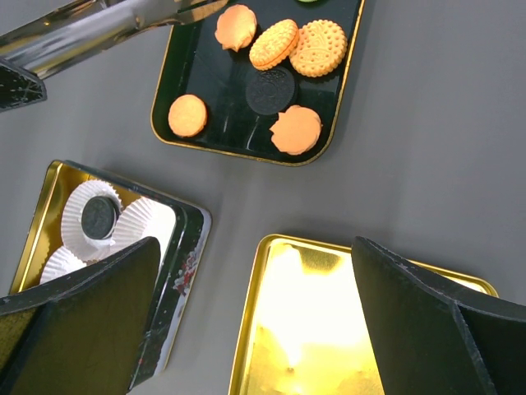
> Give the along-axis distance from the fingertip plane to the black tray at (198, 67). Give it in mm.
232 mm
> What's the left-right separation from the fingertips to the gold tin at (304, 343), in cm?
right by 3.8 cm
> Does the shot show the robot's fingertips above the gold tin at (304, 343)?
yes
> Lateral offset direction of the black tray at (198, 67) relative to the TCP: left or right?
left
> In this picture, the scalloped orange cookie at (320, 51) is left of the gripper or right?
right
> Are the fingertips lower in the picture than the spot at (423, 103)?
yes
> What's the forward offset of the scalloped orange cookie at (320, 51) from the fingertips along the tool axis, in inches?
7.3 in
